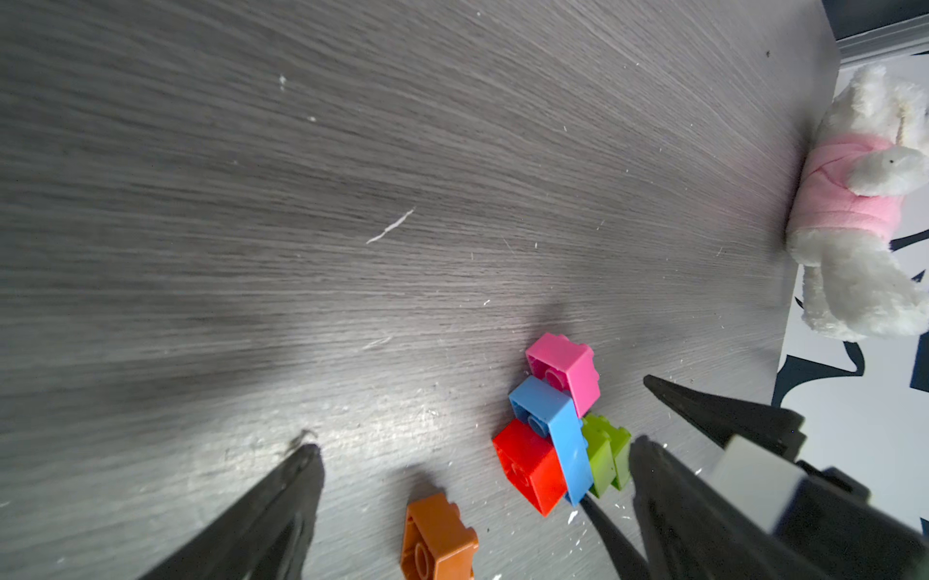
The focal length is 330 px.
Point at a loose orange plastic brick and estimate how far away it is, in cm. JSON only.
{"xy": [437, 537], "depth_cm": 14.0}
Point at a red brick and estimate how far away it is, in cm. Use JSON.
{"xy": [528, 467], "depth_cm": 15.7}
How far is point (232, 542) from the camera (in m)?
0.063
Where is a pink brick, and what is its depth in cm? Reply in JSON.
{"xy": [565, 364], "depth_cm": 16.5}
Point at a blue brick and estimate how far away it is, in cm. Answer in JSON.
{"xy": [558, 436], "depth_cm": 16.1}
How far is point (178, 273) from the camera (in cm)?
9.8
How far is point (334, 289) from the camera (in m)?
0.124
